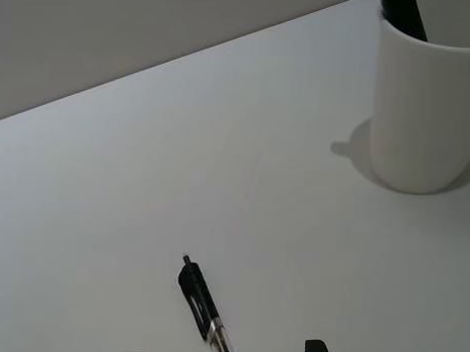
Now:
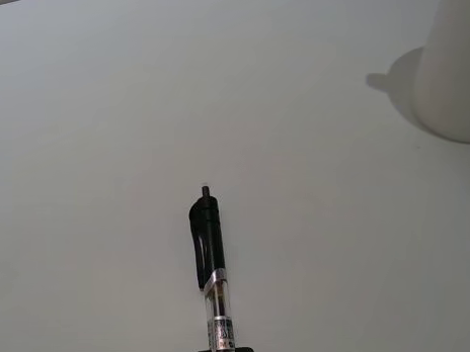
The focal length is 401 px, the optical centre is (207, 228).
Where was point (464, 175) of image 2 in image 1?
[419, 222]
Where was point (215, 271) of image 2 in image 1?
[212, 321]
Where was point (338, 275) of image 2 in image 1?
[318, 317]
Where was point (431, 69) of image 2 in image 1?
[376, 140]
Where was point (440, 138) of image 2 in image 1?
[396, 192]
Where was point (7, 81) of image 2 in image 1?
[32, 175]
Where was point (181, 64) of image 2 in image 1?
[175, 148]
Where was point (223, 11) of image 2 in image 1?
[207, 100]
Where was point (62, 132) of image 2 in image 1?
[80, 214]
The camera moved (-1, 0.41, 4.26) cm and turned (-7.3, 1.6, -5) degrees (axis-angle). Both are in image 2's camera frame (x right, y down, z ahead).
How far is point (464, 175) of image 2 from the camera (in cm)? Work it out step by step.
In image 1: (419, 222)
Lens distortion: small
Without the rotation = (419, 222) rotated by (7.3, -1.6, 5) degrees = (408, 189)
Shift in x = 408 - 464 = -56 px
Pixels from centre = 408 - 207 = 201 px
Depth = (focal length * move right - pixels from centre * move ahead) / shift = (401 * (-1) - 201 * 4.26) / (-56) = (-401 - 856.26) / (-56) = -1257.26 / (-56) = 22.5 cm
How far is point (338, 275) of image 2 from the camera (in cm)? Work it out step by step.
In image 1: (318, 317)
Lens distortion: small
Without the rotation = (318, 317) rotated by (7.3, -1.6, 5) degrees = (298, 273)
Shift in x = 298 - 338 = -40 px
Pixels from centre = 298 - 207 = 91 px
Depth = (focal length * move right - pixels from centre * move ahead) / shift = (401 * (-1) - 91 * 4.26) / (-40) = (-401 - 387.66) / (-40) = -788.66 / (-40) = 19.7 cm
